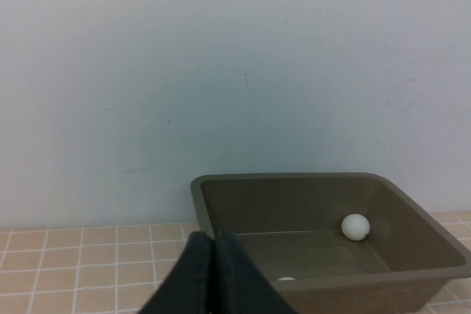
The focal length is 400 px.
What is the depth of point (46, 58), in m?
0.478
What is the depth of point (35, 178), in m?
0.550
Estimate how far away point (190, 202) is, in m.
0.612
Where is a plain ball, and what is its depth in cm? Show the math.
Location: (355, 226)
Opposite edges: (355, 214), (355, 240)
Size in pixels = 240 − 214 = 26 px
Physical size ≈ 3.9 cm
Distance = focal length × physical size ÷ size in pixels = 400 × 3.9 ÷ 26 = 60.0 cm
